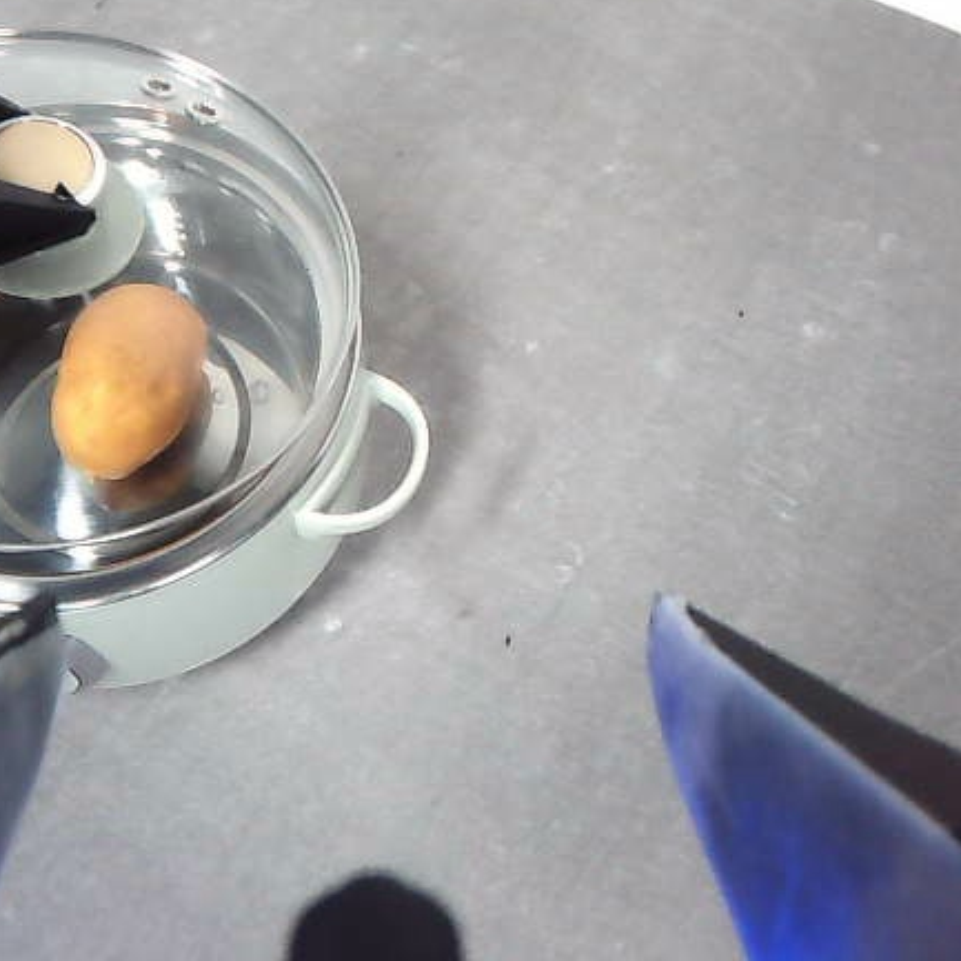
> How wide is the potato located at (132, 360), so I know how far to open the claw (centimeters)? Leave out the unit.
5.8
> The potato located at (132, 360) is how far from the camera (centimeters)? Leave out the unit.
42.8
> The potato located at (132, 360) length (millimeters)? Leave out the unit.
89
